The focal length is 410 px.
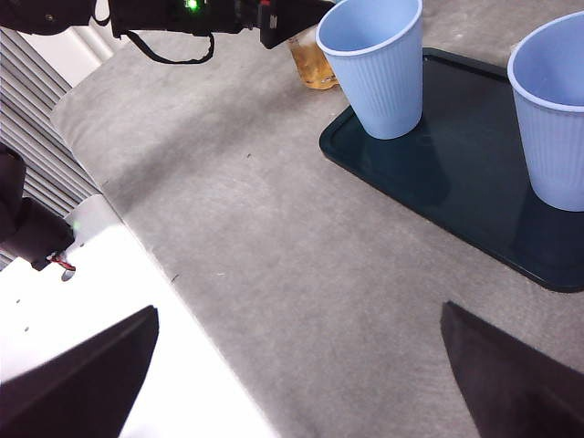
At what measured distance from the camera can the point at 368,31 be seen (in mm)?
359

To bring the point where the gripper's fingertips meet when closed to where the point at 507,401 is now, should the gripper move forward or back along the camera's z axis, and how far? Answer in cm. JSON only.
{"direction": "back", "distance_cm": 3.4}

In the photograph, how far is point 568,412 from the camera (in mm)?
71

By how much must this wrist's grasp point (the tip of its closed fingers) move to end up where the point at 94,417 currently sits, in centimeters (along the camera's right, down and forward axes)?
(-4.6, 1.5, -3.2)

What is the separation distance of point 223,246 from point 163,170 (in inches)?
6.58

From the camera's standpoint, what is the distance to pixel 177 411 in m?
0.321

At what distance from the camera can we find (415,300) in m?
0.298

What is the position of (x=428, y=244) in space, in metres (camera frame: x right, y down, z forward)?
(0.100, 0.020, 0.318)

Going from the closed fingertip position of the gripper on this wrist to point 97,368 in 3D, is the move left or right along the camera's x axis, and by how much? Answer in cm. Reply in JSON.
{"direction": "left", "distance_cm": 4.6}

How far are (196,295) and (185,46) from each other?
0.466 metres

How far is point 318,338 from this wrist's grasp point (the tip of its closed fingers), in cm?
19.7

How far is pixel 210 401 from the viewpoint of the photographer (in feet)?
1.033

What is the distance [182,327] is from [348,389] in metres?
0.160

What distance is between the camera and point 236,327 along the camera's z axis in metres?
0.343

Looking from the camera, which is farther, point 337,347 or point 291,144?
point 291,144

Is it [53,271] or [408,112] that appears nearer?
[408,112]

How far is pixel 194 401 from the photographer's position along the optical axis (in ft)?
1.050

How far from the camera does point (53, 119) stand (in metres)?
0.717

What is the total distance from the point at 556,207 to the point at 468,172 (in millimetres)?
69

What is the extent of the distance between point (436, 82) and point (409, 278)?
21.1 centimetres

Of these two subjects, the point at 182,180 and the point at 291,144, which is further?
the point at 182,180

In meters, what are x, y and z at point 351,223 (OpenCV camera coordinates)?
(0.046, 0.005, 0.357)

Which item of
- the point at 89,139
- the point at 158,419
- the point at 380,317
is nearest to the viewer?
the point at 380,317

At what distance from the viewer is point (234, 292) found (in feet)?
1.190

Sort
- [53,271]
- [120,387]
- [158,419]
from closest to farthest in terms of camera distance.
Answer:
1. [120,387]
2. [158,419]
3. [53,271]

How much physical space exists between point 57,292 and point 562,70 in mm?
506

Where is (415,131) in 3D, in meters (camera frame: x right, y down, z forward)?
(0.107, -0.080, 0.381)
